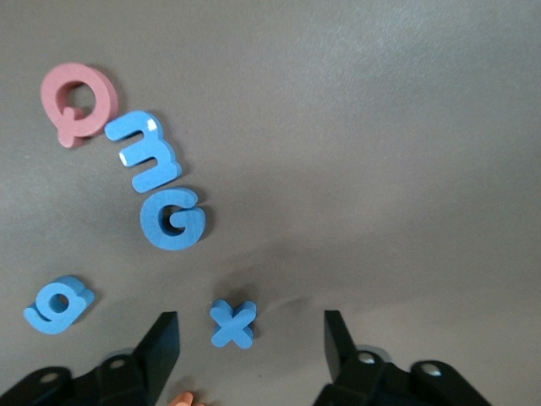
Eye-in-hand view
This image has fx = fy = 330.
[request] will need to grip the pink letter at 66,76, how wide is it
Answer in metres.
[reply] Approximately 0.034 m
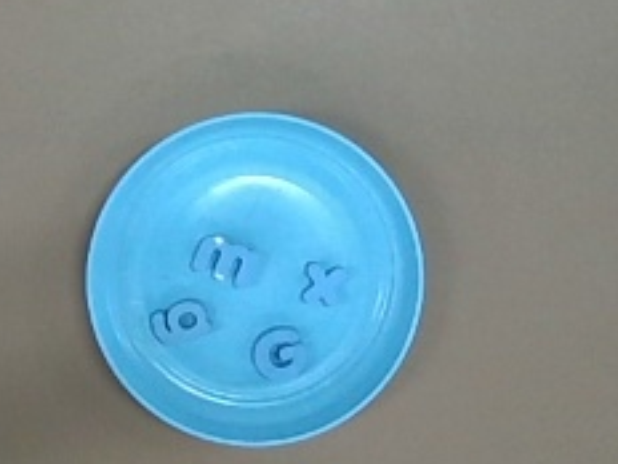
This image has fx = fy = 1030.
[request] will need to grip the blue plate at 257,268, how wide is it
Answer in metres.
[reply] Approximately 0.196 m
